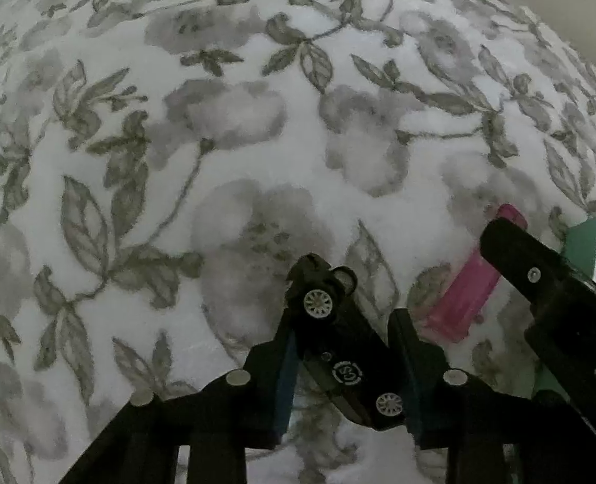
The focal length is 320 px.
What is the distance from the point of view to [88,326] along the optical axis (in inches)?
4.84

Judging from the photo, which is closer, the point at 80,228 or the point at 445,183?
the point at 80,228

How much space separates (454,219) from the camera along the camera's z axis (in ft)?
0.492

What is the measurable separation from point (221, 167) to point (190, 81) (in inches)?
2.37

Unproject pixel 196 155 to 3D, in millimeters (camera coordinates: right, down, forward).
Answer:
(-50, -41, 146)

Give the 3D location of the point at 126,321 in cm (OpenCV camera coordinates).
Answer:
(-7.7, 3.5, 12.6)

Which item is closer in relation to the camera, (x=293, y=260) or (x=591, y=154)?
(x=293, y=260)

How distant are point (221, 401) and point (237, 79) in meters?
0.156

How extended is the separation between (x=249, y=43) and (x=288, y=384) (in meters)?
0.179

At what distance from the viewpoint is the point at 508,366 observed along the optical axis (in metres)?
0.134

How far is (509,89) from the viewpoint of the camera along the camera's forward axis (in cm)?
17.9

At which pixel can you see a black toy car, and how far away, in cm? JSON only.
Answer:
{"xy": [339, 343], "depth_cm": 10.7}

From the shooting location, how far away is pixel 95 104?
148 millimetres

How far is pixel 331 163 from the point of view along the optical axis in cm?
15.1

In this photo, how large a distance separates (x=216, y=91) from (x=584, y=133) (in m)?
0.290

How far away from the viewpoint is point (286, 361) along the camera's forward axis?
0.303ft

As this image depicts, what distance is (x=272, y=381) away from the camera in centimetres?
8.1

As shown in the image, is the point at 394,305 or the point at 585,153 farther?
the point at 585,153
